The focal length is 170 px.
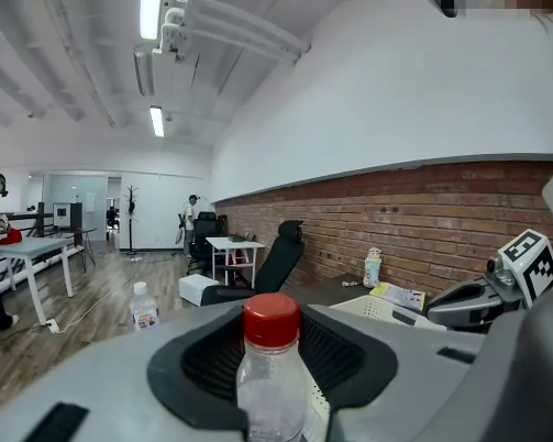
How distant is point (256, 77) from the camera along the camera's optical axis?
2.000 meters

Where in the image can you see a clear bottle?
(271, 384)

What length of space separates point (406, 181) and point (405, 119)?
33.6 centimetres

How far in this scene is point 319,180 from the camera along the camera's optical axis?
1.293 metres

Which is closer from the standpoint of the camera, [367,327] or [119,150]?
[367,327]

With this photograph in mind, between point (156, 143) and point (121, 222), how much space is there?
231.6 centimetres

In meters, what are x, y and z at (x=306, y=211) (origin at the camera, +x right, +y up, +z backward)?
(0.267, 0.084, -1.484)

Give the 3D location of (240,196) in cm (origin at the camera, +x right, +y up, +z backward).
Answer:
(-57.5, 39.7, -259.5)

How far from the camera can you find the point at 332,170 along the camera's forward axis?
1.082 metres

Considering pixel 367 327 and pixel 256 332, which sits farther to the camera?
pixel 256 332

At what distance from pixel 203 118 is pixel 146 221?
2.937m

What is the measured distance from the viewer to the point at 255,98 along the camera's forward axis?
7.170ft

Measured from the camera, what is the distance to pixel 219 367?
6.0 centimetres

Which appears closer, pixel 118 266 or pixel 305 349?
pixel 305 349

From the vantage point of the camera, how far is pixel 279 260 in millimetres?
1303

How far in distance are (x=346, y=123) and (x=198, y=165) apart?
4473mm

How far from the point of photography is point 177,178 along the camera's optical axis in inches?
160.83

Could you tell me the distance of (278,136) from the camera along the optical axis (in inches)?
64.80
